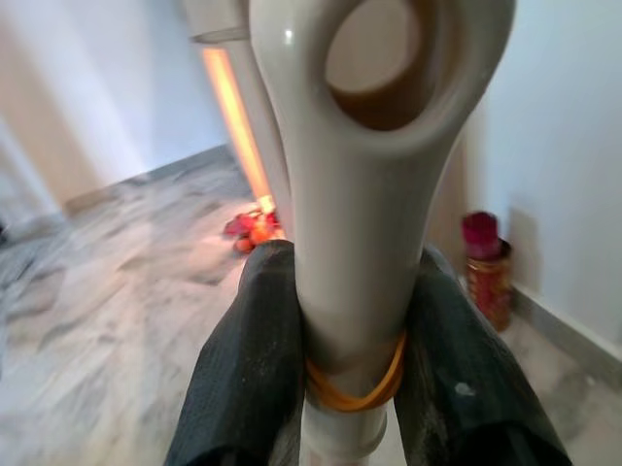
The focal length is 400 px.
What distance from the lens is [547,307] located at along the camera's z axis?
0.901m

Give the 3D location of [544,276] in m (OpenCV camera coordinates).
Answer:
(0.512, 0.101, 0.880)

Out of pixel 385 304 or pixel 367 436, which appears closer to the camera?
pixel 385 304

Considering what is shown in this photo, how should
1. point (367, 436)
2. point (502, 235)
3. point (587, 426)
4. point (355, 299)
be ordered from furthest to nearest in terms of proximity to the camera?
1. point (502, 235)
2. point (587, 426)
3. point (367, 436)
4. point (355, 299)

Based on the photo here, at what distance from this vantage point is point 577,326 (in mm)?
844

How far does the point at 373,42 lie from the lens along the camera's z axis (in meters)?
0.082

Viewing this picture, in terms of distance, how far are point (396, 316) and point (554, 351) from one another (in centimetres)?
102.4

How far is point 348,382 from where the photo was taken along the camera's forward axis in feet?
0.239

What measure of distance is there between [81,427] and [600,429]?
1.222 m

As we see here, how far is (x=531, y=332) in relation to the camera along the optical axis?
37.51 inches

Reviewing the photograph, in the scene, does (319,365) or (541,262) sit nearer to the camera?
(319,365)

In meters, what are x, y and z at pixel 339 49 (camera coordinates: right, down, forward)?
(0.005, -0.036, 0.078)

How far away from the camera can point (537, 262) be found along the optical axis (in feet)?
2.897

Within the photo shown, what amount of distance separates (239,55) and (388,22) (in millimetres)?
964

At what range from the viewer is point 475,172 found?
967mm

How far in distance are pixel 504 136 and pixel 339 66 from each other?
0.864 metres

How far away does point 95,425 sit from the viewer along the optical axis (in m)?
1.042
